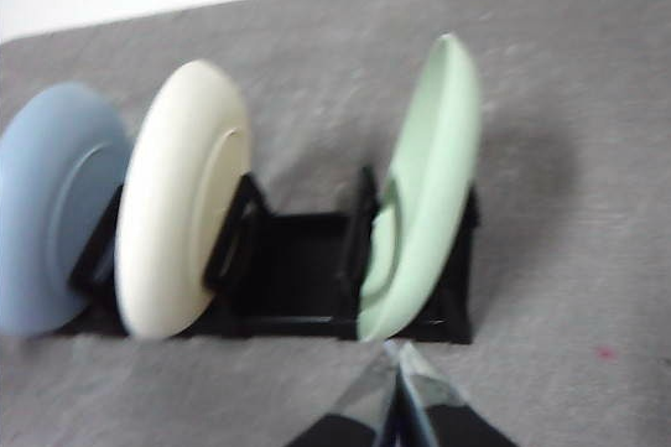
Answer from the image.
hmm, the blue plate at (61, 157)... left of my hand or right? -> Looks like left.
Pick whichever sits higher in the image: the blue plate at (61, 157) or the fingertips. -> The blue plate at (61, 157) is higher in the image.
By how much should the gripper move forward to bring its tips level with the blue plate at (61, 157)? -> That'd be 24.8 centimetres.
